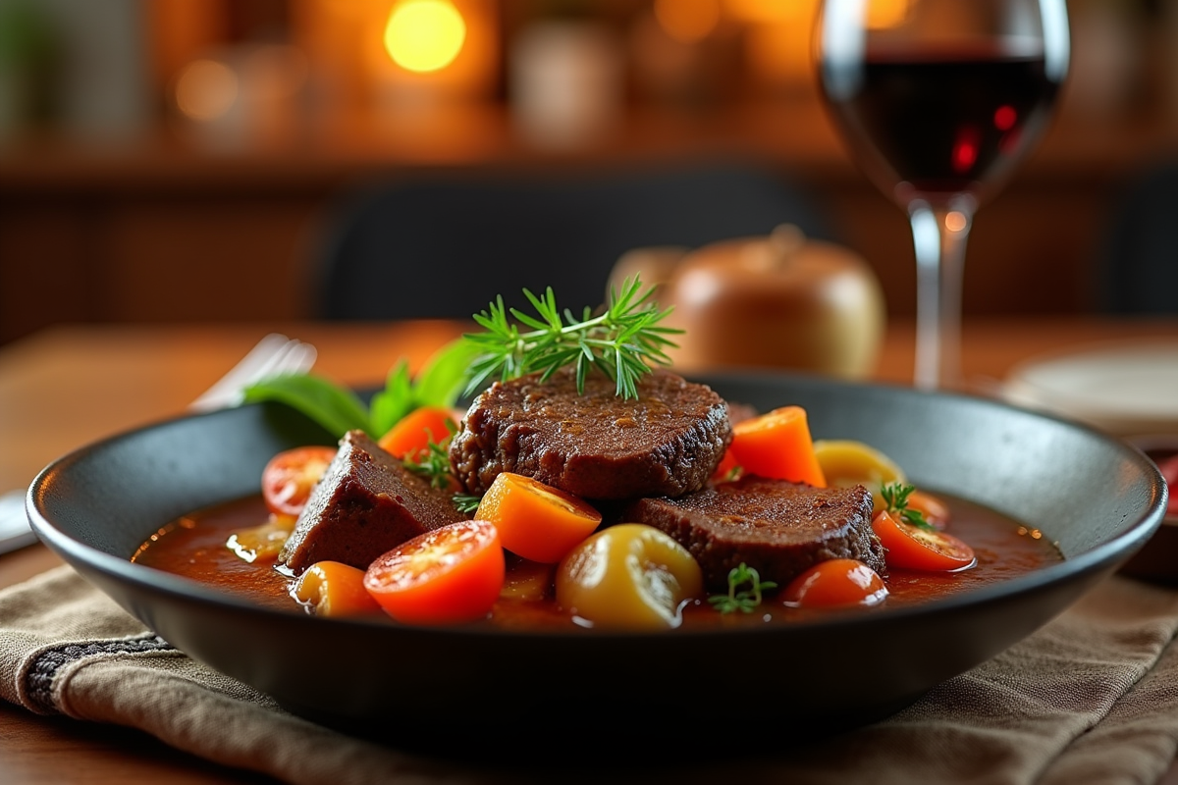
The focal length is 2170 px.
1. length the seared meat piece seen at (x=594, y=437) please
around 2.5 inches
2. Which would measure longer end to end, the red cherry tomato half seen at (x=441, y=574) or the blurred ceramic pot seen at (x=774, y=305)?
the blurred ceramic pot
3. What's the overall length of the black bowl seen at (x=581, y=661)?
around 8.5 inches
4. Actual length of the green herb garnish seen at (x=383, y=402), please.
around 2.5 inches
